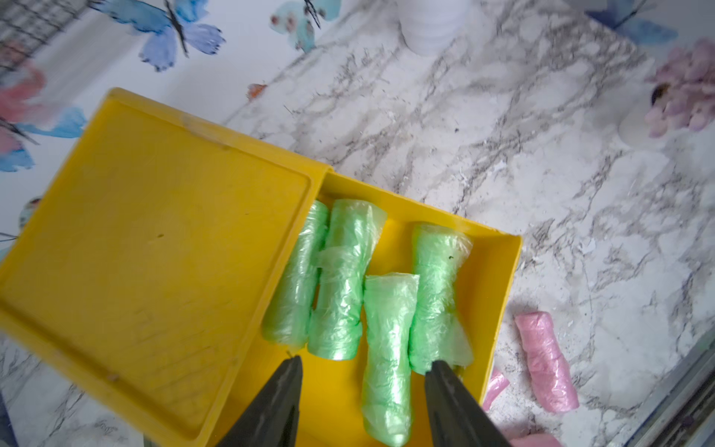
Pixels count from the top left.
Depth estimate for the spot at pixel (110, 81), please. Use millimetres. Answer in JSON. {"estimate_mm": 318}
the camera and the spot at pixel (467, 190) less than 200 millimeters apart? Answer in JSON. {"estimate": false}
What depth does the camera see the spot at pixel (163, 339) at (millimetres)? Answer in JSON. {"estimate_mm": 153}
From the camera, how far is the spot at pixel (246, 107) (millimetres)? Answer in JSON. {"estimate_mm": 450}
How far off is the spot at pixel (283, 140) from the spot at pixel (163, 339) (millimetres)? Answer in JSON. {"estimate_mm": 342}
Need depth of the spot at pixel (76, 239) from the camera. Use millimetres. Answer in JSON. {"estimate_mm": 173}
